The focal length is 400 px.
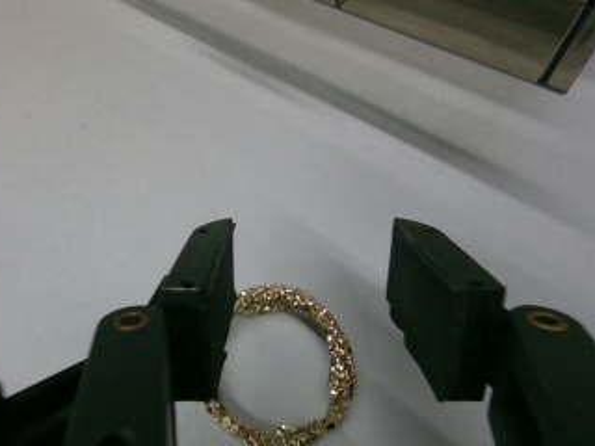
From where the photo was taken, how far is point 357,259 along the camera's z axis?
0.451 feet

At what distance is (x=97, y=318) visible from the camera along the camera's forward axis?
13.3 centimetres

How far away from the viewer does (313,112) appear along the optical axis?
0.168 metres

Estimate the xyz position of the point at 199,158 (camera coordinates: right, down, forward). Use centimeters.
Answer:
(-3.9, -2.6, 16.1)

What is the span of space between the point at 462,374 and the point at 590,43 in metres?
0.091

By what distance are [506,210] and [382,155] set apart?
47 mm

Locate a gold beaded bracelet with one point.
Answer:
(292, 367)

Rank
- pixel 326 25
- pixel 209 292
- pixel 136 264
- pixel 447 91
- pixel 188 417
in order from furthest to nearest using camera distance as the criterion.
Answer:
1. pixel 326 25
2. pixel 447 91
3. pixel 136 264
4. pixel 188 417
5. pixel 209 292

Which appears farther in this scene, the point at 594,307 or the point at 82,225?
the point at 82,225

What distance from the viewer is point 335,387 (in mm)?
117

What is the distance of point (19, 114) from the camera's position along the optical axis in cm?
18.1

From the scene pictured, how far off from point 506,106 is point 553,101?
0.018 m

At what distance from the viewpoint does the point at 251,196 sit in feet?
0.497

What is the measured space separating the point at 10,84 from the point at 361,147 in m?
0.174

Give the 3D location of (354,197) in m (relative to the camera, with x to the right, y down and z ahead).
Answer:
(0.020, -0.009, 0.148)

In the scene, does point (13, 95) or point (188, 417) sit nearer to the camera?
point (188, 417)

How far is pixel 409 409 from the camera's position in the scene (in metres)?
0.116

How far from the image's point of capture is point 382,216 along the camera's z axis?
0.144 metres
